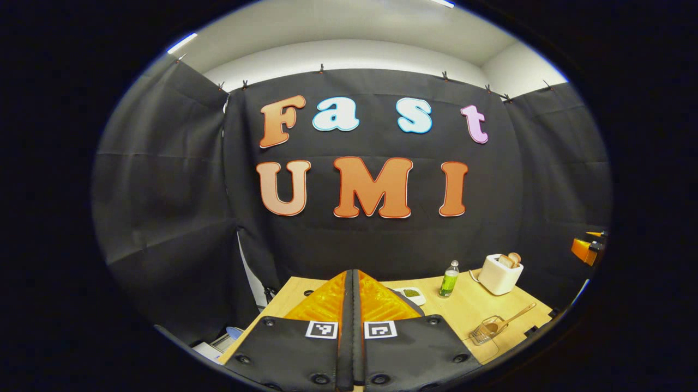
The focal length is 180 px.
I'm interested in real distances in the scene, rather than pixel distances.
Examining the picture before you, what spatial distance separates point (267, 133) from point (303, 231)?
66.6cm

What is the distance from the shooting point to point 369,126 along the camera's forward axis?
79.5 cm

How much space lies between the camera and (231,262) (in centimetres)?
83.2

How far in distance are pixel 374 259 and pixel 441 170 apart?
0.62m

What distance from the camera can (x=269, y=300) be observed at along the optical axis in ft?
3.06

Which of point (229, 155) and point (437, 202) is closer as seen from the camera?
point (437, 202)

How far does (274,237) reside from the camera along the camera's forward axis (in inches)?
37.33

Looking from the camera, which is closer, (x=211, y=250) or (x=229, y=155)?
(x=211, y=250)

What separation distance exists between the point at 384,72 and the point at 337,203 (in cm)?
91.2

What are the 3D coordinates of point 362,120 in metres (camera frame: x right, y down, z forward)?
(0.072, -0.452, 0.797)

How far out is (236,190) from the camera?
91.2 cm

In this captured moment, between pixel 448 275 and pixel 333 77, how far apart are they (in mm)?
1286

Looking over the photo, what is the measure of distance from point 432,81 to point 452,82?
0.530 ft

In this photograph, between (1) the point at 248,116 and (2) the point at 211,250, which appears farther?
(1) the point at 248,116

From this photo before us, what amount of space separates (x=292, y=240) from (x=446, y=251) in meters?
0.85

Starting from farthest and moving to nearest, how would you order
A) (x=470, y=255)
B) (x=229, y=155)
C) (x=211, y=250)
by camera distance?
(x=229, y=155), (x=470, y=255), (x=211, y=250)

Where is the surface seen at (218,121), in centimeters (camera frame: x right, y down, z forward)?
(-84.1, -57.6, 78.7)

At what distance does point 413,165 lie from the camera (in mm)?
779

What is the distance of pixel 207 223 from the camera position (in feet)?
2.31

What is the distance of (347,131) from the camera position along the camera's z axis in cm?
80.9

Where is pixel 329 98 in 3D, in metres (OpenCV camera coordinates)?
(-0.104, -0.623, 0.802)

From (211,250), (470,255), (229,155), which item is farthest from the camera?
(229,155)

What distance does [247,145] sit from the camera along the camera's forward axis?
911 millimetres
